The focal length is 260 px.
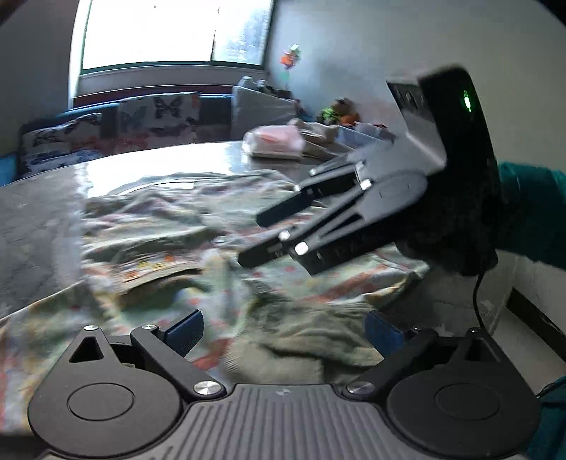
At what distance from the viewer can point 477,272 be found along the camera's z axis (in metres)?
0.191

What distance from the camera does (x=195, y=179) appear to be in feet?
1.370

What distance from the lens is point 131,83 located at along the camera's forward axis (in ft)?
5.786

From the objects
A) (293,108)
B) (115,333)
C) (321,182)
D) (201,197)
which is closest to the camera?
(115,333)

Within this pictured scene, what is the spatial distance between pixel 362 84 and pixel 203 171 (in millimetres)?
1917

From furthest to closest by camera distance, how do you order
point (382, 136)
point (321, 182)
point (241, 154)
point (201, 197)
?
1. point (382, 136)
2. point (241, 154)
3. point (201, 197)
4. point (321, 182)

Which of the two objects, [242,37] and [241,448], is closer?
[241,448]

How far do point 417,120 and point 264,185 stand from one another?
0.996 ft

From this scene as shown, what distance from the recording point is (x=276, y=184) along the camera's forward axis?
423 millimetres

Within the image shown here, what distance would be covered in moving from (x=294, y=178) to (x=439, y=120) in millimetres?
376

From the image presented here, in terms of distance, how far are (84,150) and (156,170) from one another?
1.395 meters

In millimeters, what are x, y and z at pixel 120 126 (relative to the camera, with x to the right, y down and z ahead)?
(-1095, -816, 1364)

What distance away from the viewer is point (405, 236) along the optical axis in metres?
0.136

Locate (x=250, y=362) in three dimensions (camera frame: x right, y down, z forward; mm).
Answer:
(-21, 69, 149)

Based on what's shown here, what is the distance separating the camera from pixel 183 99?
1546 mm

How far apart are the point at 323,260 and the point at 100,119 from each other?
1.884 m

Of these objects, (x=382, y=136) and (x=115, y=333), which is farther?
(x=382, y=136)

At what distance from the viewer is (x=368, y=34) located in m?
1.507

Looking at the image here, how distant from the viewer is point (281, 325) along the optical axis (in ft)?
0.619

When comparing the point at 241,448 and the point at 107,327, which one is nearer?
the point at 241,448

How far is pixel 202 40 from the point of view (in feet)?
6.628

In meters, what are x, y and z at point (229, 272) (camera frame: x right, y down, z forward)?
(-0.048, 0.021, 0.223)

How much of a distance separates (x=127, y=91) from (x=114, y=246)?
2220 millimetres
